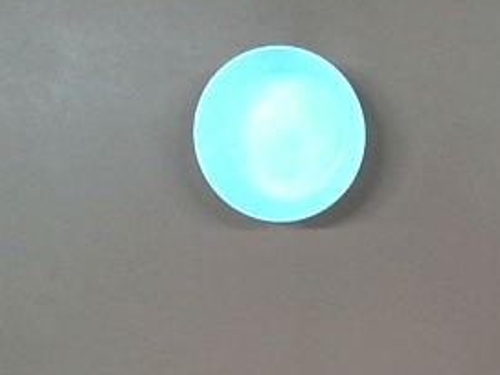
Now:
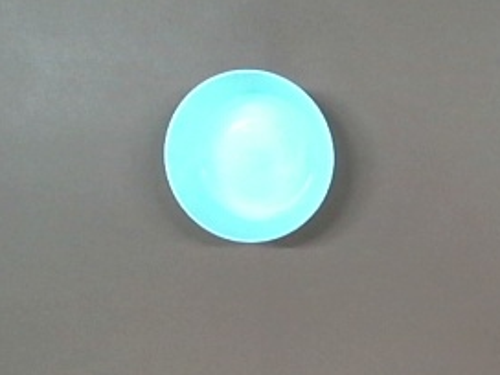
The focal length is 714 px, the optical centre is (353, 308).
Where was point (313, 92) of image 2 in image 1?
[342, 67]
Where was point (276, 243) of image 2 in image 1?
[308, 223]
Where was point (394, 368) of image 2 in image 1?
[430, 348]
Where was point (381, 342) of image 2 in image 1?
[416, 322]
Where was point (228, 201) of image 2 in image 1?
[258, 182]
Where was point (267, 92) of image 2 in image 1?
[296, 70]
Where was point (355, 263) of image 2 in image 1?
[388, 242]
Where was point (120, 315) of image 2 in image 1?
[151, 301]
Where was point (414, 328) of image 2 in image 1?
[450, 306]
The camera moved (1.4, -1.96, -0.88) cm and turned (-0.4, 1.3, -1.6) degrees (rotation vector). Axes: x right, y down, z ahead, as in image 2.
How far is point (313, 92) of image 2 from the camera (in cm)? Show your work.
Match in image 1: (342, 67)
Lens distortion: small
With the camera's turn undone = (342, 67) rotated by (0.4, -1.3, 1.6) degrees = (333, 61)
Disparity in y = 61 - 92 = -31 px
Pixels from centre = 61 - 308 = -247 px
Depth = (focal length * move down - pixels from centre * move ahead) / disparity = (714 * (-1.96) - (-247) * (-0.88)) / (-31) = (-1399.44 - 217.36) / (-31) = -1616.8 / (-31) = 52.2 cm
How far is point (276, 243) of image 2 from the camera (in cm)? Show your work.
Match in image 1: (308, 223)
Lens distortion: small
With the camera's turn undone = (308, 223) rotated by (0.4, -1.3, 1.6) degrees = (294, 216)
Disparity in y = 216 - 243 = -27 px
Pixels from centre = 216 - 308 = -92 px
Depth = (focal length * move down - pixels from centre * move ahead) / disparity = (714 * (-1.96) - (-92) * (-0.88)) / (-27) = (-1399.44 - 80.96) / (-27) = -1480.4 / (-27) = 54.8 cm
